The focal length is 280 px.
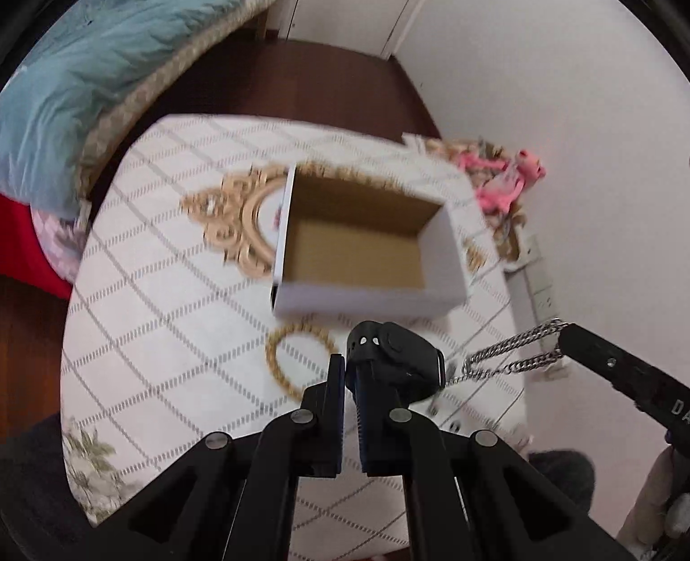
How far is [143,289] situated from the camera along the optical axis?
21.9 cm

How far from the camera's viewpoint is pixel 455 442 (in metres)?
0.069

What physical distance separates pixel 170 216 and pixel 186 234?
0.035 metres

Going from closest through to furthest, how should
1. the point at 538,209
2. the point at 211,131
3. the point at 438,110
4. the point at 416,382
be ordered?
the point at 416,382
the point at 211,131
the point at 538,209
the point at 438,110

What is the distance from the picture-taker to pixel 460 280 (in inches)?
10.20

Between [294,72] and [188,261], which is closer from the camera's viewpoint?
[188,261]

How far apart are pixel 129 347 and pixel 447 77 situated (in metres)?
1.669

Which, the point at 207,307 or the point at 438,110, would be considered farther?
the point at 438,110

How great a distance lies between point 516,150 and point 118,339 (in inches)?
44.32

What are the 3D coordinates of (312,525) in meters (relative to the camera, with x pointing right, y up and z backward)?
(-0.030, -0.222, -0.176)

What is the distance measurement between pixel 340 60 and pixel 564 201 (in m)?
1.787

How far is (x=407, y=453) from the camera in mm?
64

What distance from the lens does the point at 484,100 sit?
0.887m

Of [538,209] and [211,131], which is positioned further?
[538,209]

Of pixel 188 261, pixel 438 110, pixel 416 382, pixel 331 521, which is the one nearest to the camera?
pixel 416 382

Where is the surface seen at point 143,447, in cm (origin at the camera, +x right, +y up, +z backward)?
(-17.8, -14.5, -16.1)

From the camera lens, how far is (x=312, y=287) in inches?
7.94

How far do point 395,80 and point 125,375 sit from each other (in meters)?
2.177

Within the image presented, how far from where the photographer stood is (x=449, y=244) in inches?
11.01

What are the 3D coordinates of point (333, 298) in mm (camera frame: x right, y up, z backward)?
(-9, -14, -223)

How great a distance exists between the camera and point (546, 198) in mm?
660

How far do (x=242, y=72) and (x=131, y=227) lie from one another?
4.851 feet

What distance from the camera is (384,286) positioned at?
30.1 cm
